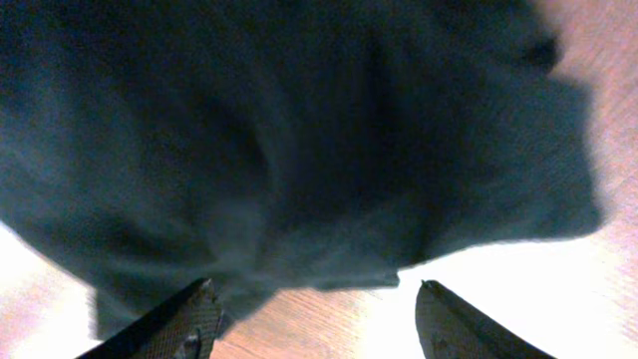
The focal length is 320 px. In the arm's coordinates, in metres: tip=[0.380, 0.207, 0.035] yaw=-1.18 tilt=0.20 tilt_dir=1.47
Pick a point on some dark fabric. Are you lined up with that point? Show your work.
Dark fabric: pixel (266, 146)
Where the gripper would land: (333, 232)
Error right in the image ≈ -0.027 m
Error up in the image ≈ 0.035 m
Image right, in the arm's axes = (cos(yaw), sin(yaw)) = (cos(-1.18), sin(-1.18)) = (0.381, -0.925)
Image up, in the arm's axes = (-sin(yaw), cos(yaw)) = (0.925, 0.381)
Move = error right × image right + error up × image up = -0.027 × (0.381, -0.925) + 0.035 × (0.925, 0.381) = (0.022, 0.038) m
Target = tip + move = (0.380, 0.207) + (0.022, 0.038) = (0.402, 0.245) m
Distance to move = √(0.022² + 0.038²) = 0.044 m
Lined up (within 0.02 m)? 0.044 ≥ 0.02, so no
